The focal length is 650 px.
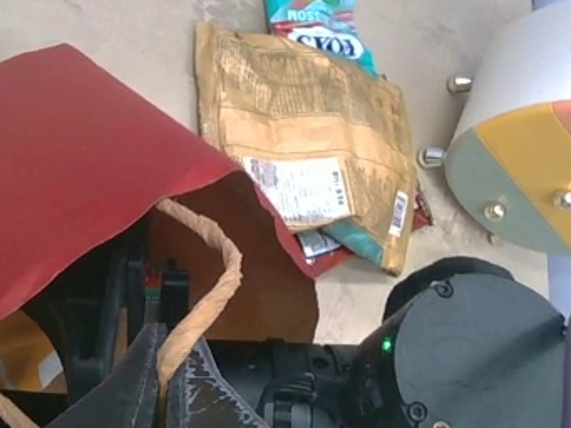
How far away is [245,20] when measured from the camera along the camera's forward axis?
0.635m

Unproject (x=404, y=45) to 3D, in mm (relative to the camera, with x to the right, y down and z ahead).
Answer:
(138, -198, 793)

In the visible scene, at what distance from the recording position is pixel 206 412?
9.0cm

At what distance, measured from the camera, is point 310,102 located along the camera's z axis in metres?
0.609

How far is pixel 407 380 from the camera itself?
17.4cm

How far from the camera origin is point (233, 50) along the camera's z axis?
1.911 ft

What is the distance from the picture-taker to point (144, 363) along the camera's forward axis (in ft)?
0.365

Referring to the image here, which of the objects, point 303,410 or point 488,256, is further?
point 488,256

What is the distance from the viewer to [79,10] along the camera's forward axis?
51.8 centimetres

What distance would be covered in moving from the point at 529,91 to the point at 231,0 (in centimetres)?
29.8

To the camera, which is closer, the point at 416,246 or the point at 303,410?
the point at 303,410

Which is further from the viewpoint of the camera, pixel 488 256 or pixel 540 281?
pixel 540 281

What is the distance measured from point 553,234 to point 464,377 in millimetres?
629

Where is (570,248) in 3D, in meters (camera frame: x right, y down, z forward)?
(0.315, 0.039, 0.765)

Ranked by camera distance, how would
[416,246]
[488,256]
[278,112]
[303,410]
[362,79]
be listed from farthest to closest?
[488,256] > [416,246] > [362,79] > [278,112] > [303,410]

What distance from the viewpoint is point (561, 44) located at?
26.65 inches

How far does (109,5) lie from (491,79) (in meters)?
0.410

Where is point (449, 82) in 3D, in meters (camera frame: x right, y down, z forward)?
(0.200, -0.162, 0.833)

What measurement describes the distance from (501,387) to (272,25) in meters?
0.517

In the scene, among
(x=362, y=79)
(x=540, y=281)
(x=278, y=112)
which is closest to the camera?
(x=278, y=112)

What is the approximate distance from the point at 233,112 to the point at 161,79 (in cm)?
6.9

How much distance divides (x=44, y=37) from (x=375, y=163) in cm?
31.5

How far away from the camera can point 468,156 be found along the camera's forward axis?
2.344 feet
